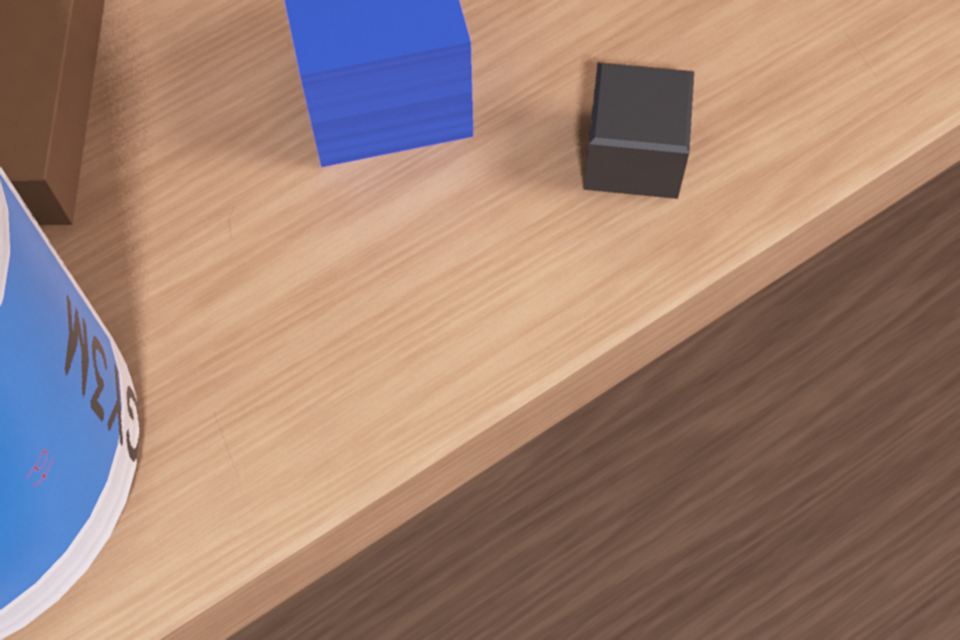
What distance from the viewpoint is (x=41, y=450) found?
21.6 centimetres

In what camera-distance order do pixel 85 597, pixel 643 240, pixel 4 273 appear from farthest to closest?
1. pixel 643 240
2. pixel 85 597
3. pixel 4 273

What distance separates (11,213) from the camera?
199 millimetres

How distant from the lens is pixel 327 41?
269mm

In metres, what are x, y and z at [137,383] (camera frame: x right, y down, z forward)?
(-0.072, 0.013, 0.276)

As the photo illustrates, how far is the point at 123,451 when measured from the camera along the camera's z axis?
25.3cm

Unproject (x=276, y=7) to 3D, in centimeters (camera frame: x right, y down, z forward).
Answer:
(-4.9, -7.6, 31.7)

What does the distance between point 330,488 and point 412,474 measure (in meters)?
0.017

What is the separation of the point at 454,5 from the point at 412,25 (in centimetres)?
1.0

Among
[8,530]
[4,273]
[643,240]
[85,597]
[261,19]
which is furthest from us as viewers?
[261,19]

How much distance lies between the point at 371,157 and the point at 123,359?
0.238 ft

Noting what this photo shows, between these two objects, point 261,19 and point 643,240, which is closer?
point 643,240

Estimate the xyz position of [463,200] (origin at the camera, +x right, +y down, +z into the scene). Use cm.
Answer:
(-0.4, -2.7, 29.4)

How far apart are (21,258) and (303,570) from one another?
0.338 ft

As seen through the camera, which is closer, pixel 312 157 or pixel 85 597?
pixel 85 597

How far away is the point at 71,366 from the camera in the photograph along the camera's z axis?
0.730ft

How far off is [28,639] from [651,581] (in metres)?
0.960

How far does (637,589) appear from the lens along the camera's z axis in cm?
116.4

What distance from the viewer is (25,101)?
0.927ft

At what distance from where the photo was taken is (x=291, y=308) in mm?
283

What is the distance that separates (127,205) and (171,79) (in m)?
0.035

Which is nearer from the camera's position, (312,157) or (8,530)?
(8,530)

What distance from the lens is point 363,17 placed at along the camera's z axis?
27.2 cm
